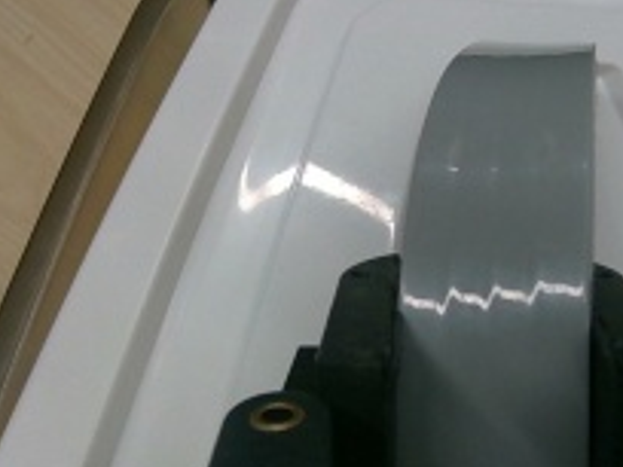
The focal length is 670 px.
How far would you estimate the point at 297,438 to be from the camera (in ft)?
0.212

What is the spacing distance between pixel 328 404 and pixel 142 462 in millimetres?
66

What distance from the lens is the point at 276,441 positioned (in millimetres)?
65

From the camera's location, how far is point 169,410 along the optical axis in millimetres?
131

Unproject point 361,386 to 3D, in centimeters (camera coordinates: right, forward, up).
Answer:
(0.5, 7.0, -1.6)

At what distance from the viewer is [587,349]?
2.93 inches

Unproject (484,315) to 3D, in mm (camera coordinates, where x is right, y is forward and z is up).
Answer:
(21, 79, -10)

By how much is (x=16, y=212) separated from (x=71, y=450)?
0.245 m

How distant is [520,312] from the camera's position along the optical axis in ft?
0.254

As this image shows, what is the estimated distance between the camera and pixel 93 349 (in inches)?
5.57

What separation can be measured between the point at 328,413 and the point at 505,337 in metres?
0.024

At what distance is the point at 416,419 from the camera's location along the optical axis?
78 millimetres

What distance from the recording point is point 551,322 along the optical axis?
3.00 inches

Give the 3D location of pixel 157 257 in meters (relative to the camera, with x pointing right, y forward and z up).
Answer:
(-0.029, 0.133, -0.005)

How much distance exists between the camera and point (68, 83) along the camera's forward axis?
1.295 ft
